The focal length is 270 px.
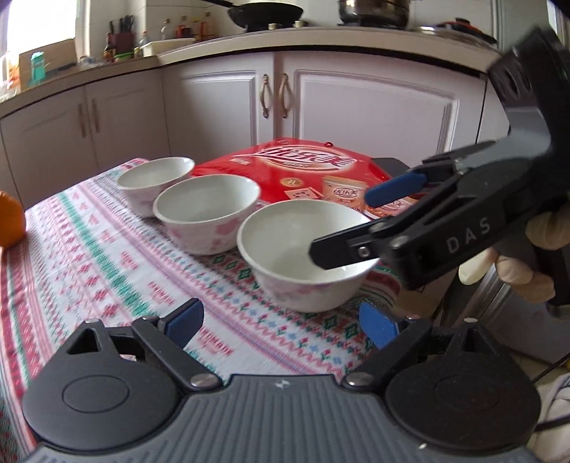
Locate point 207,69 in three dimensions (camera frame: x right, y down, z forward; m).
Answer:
(-0.275, -0.623, 0.804)

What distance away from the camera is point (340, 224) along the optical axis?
237mm

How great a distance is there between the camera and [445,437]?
0.109ft

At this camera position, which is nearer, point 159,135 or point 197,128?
point 197,128

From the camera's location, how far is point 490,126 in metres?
0.438

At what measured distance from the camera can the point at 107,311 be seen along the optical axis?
0.195 metres

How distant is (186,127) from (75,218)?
843 millimetres

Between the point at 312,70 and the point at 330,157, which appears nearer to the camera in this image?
the point at 330,157

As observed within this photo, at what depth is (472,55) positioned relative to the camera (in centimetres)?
34.8

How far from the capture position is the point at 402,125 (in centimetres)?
57.9

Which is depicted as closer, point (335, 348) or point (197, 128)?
point (335, 348)

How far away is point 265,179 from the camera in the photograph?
0.443m

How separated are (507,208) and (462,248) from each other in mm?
28

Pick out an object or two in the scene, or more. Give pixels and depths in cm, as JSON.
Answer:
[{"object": "red snack box", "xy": [303, 167], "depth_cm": 49.2}]

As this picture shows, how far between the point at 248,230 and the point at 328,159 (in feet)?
1.283

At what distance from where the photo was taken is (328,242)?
0.449 feet

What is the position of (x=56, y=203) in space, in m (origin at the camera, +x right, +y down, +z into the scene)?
(-0.432, -0.069, 0.367)

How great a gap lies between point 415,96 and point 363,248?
0.606 metres
